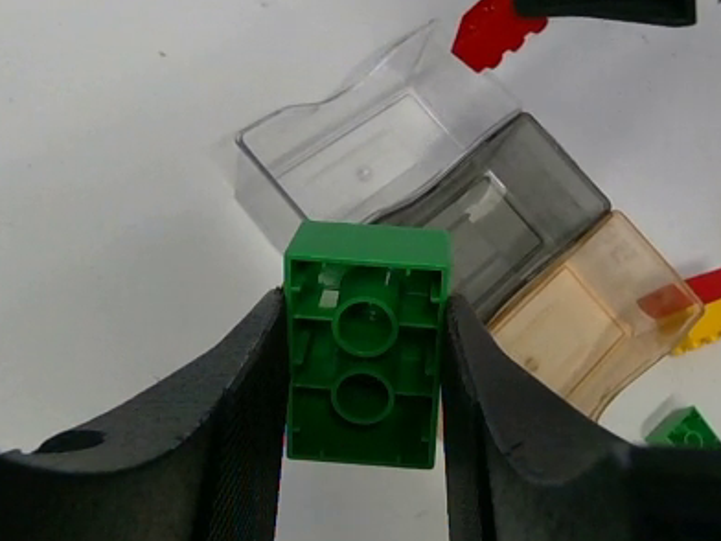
Question: Relative to the spot at (526, 435), how far back does the spot at (515, 146) sit?
Answer: roughly 0.372 m

Question: Tell me which of the spot at (357, 236) and the spot at (572, 172) sits nearer to the lens.
Answer: the spot at (357, 236)

Question: Looking at this photo, what's the depth of the spot at (578, 207)?
Answer: roughly 0.440 m

Question: So how far away from us is the spot at (561, 162) in this picture?
Answer: roughly 0.430 m

Question: Say the depth of the spot at (620, 254).
Answer: roughly 0.438 m

Question: Roughly how far is the spot at (572, 172) from the spot at (561, 162) in the actual scene?
Answer: roughly 0.009 m

